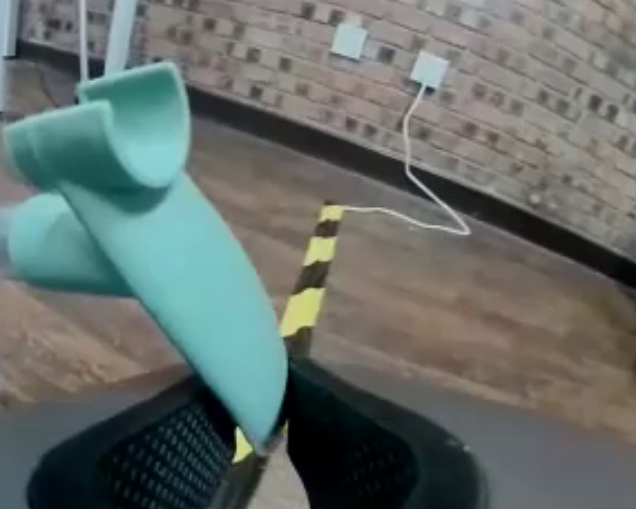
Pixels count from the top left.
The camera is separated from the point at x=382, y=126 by 1004 mm.
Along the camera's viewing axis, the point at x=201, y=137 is 910 mm out.
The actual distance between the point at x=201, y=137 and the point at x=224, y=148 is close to 96 mm.
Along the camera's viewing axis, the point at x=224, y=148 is 885 mm out.
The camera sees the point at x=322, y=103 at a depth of 995 mm.
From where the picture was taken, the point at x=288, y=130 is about 1046 mm away.
